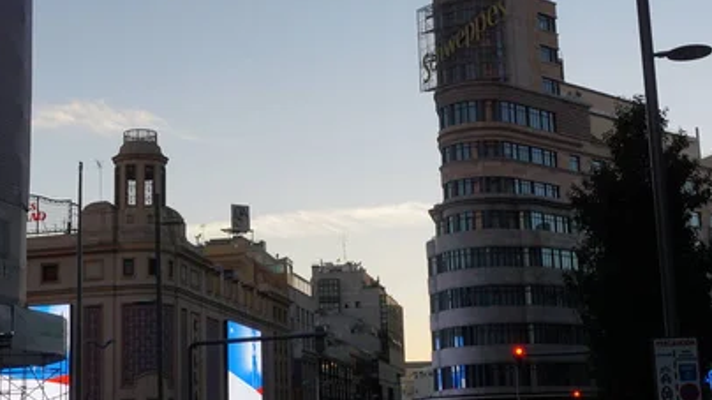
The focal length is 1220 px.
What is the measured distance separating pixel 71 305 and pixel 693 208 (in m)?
49.4

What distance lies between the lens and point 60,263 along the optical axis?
7707 centimetres

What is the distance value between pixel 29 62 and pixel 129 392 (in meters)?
41.4

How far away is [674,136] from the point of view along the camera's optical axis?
36.1m

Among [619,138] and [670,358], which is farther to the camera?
[619,138]

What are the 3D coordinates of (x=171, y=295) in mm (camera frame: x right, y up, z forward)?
(-11689, -6038, 77668)

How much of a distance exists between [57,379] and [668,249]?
2470 inches

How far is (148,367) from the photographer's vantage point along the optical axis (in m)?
75.2

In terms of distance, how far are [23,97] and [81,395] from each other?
42.4 metres

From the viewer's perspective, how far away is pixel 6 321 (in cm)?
3268

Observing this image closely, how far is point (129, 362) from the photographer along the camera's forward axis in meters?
75.5

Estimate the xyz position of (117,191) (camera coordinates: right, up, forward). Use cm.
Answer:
(-1557, 58, 7966)

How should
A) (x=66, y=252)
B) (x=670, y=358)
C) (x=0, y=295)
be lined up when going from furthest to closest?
(x=66, y=252), (x=0, y=295), (x=670, y=358)

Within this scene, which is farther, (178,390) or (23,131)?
(178,390)

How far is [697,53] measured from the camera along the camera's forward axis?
636 inches

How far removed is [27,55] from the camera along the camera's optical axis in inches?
1463

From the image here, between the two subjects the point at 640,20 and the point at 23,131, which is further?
the point at 23,131

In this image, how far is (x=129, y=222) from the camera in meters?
77.8

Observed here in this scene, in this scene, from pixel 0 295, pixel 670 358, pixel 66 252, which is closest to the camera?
pixel 670 358

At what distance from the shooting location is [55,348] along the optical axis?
35.7 metres

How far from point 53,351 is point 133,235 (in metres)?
41.1

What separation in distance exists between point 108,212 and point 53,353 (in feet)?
140

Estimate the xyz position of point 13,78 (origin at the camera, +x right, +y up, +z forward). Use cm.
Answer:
(-1006, 357, 3579)
